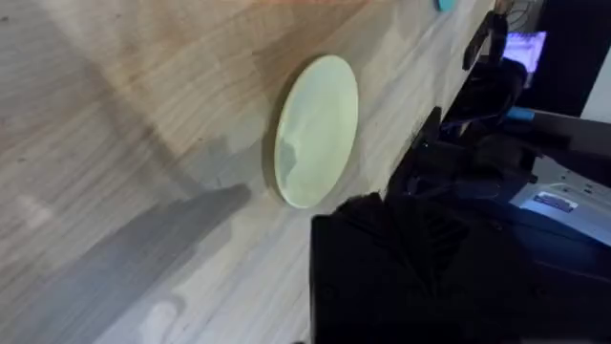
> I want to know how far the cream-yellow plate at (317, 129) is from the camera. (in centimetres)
27.0 cm, roughly.
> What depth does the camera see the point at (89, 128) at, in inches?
Close to 5.1 in.
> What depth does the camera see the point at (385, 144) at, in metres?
Roughly 0.418 m from the viewpoint.
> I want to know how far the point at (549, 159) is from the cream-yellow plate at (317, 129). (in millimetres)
Just about 369 mm.
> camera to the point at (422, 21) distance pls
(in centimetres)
Roughly 40.7 cm.
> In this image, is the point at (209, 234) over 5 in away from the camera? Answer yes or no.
yes
